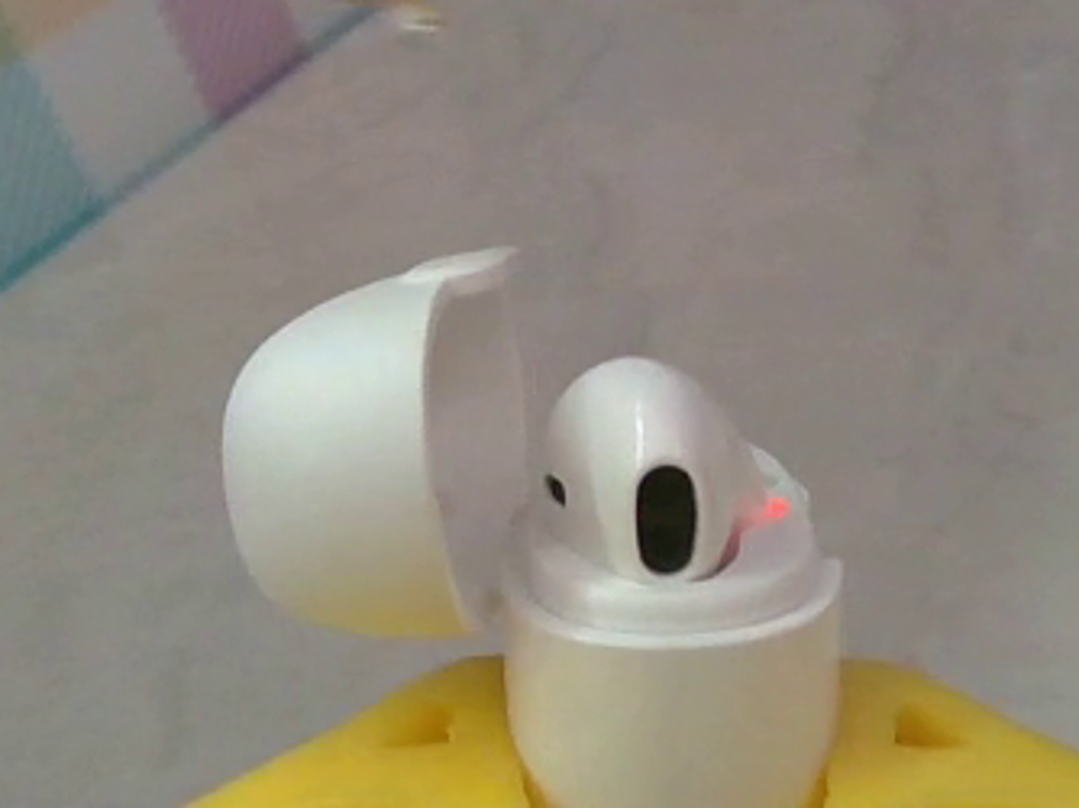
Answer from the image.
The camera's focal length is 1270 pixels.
Jaw opening for the white earbud located at x=657, y=483 (cm)?
=> about 1.2 centimetres
what's the real distance the white earbud located at x=657, y=483 to the lid located at x=376, y=444
Give it in cm.
=> about 1.5 centimetres
